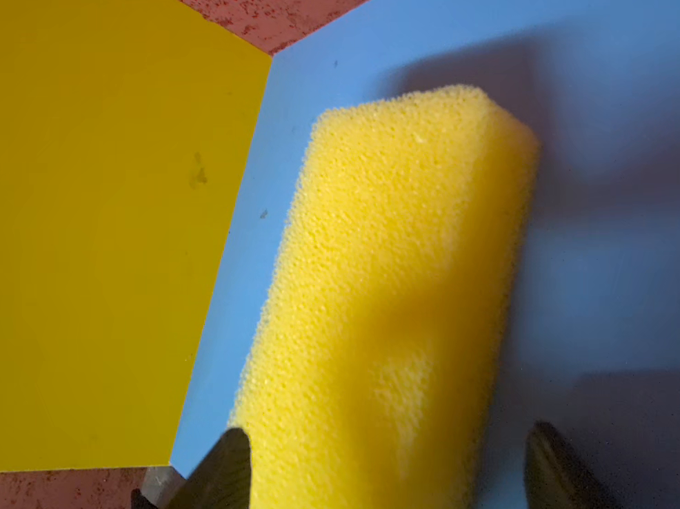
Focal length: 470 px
From this vantage point, how far off is the pale sponge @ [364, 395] (mm)? Answer: 101
how much do we shift the wrist sideways to center the fingers on the pale sponge
[mm] Positive means right. Answer: -2
